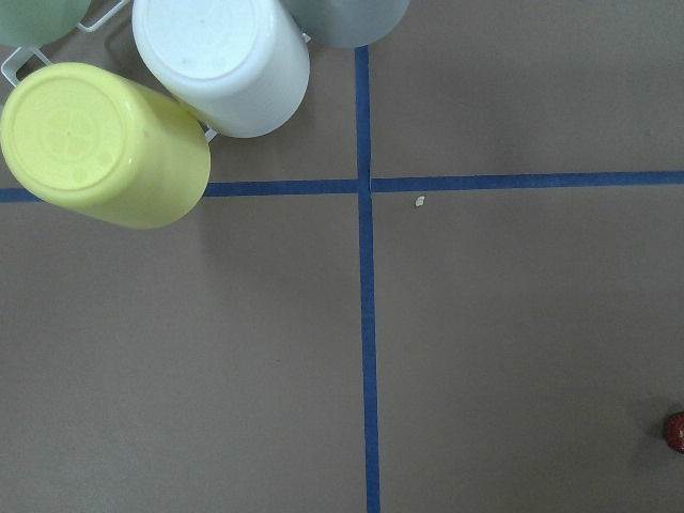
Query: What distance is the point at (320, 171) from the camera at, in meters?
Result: 0.352 m.
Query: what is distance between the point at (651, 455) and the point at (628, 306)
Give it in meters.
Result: Approximately 0.114 m.
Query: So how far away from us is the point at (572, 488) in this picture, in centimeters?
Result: About 36.6 cm from the camera.
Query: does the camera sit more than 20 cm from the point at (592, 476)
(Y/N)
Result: Y
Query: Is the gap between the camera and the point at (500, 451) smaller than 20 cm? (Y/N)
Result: N
